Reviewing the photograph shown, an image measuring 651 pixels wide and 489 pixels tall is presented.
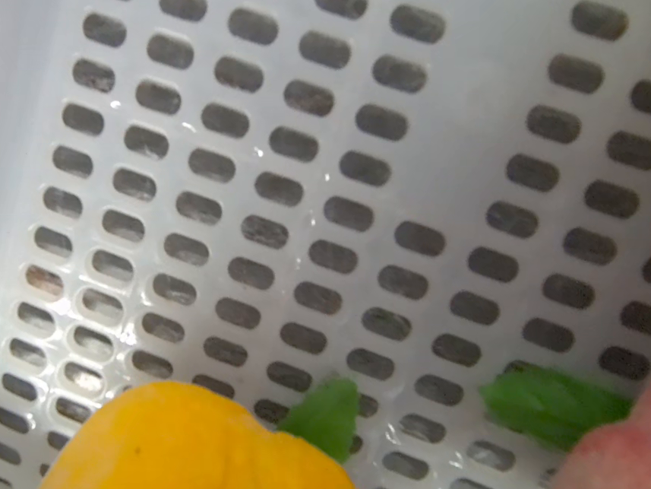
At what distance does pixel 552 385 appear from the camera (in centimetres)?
11.7

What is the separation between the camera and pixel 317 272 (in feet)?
0.390

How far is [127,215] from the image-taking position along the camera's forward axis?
11.3 cm

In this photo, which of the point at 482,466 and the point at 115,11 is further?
the point at 482,466

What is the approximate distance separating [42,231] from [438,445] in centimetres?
10.4

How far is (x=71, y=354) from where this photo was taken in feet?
0.387

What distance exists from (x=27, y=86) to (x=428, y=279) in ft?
0.325

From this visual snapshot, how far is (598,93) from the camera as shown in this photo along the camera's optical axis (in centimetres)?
11.7

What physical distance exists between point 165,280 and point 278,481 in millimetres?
53

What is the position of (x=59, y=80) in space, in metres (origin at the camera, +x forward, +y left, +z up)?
(0.106, 0.060, 0.035)

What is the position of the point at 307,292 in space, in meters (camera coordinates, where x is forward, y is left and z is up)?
(0.119, 0.005, -0.010)

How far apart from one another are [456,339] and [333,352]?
0.086 feet

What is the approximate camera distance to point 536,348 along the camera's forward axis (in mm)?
125

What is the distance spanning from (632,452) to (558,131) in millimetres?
56

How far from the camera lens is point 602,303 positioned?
0.405ft

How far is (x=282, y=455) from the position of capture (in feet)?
0.281

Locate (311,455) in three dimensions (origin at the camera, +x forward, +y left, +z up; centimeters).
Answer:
(9.0, 0.3, -3.4)

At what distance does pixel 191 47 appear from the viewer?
0.108 metres

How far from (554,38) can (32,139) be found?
11.2cm
